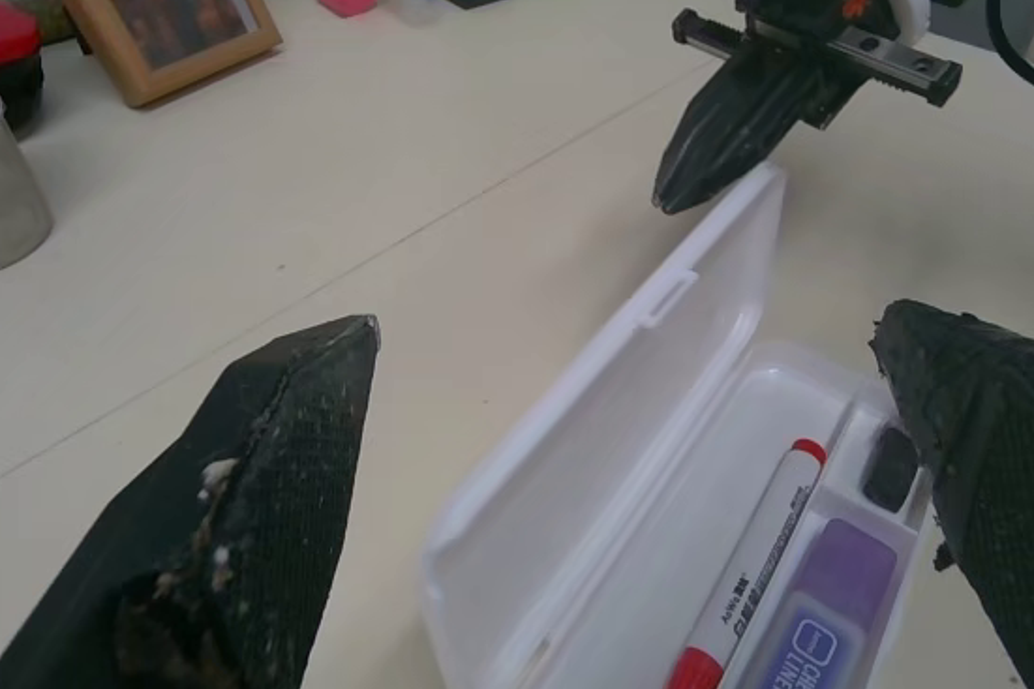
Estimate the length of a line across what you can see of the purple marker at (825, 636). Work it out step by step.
Real span ≈ 2.6 cm
Edge pixels: (778, 614), (861, 653)
Apparent span = √((861 − 778)² + (653 − 614)²) = 92 px
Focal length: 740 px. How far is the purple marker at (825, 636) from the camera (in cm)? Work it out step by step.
Distance from the camera = focal length × real span ÷ apparent span = 740 × 2.6 ÷ 92 = 20.9 cm
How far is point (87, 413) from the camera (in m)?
0.29
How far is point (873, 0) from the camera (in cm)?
25.3
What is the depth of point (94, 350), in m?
0.32
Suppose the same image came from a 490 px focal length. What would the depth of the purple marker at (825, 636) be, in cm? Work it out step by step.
Distance from the camera = focal length × real span ÷ apparent span = 490 × 2.6 ÷ 92 = 13.8 cm
